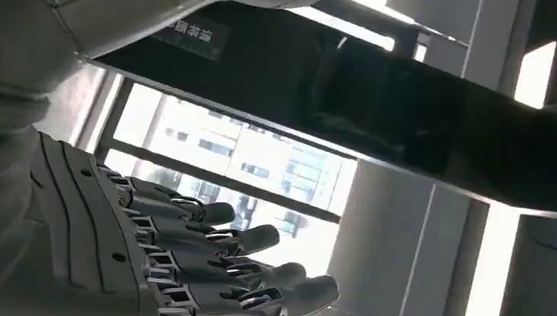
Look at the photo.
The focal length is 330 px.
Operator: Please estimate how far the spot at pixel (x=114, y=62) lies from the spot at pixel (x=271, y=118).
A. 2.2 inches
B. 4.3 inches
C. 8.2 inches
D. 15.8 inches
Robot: C
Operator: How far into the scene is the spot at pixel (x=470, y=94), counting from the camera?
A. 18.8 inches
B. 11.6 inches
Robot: A
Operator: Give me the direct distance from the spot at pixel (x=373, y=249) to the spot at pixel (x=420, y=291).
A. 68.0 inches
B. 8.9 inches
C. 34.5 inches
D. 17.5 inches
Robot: D
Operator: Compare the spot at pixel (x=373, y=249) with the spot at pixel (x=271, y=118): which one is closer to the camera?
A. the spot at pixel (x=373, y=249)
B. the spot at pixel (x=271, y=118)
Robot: B
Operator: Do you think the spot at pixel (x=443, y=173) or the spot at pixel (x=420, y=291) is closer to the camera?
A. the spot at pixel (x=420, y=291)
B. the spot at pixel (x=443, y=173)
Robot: B
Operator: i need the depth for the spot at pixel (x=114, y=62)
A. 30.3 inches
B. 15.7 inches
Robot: B
